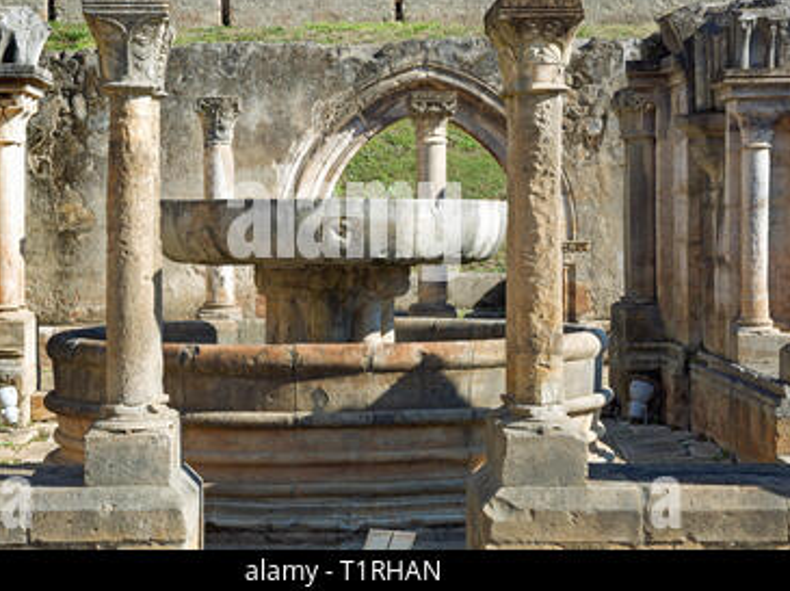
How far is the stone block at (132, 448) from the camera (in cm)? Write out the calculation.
Edges: (84, 448), (181, 448)
True span ≈ 36.9 cm
Apparent span = 181 - 84 = 97 px
Focal length ≈ 1240 px
Distance = focal length * true span / apparent span = 1240 * 36.9 / 97 = 471.7 cm
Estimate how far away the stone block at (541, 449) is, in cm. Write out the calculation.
Edges: (485, 452), (586, 452)
True span ≈ 38.5 cm
Apparent span = 586 - 485 = 101 px
Distance = focal length * true span / apparent span = 1240 * 38.5 / 101 = 472.7 cm
